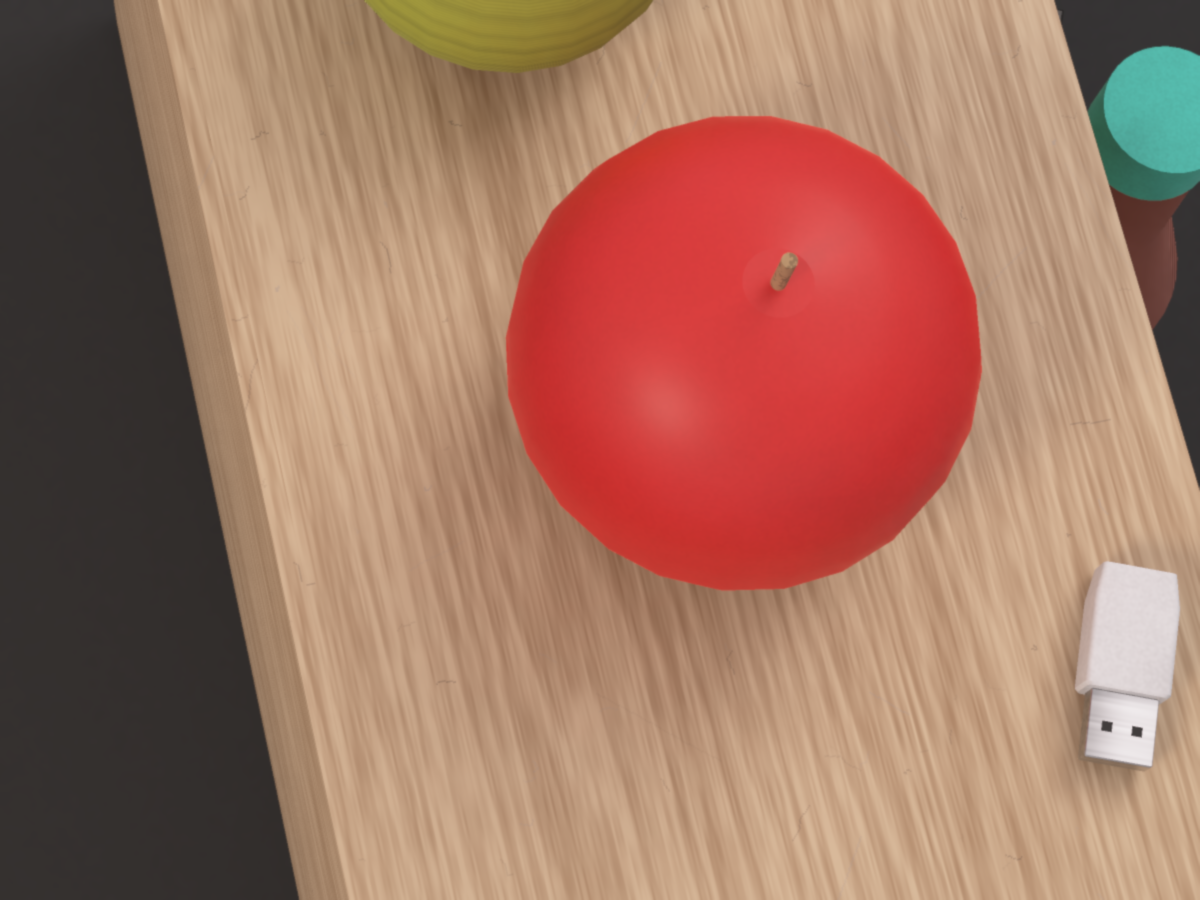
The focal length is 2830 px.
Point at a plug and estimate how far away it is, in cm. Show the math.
Position in the image: (1126, 662)
Edge pixels: (1114, 765), (1136, 567)
Span in the image = sqrt((1136 - 1114)^2 + (765 - 567)^2) = 199 px
Real span: about 3.5 cm
Distance from the camera = focal length * real span / span in the image = 2830 * 3.5 / 199 = 49.8 cm
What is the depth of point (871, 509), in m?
0.441
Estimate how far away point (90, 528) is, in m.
0.808
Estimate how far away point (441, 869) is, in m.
0.471
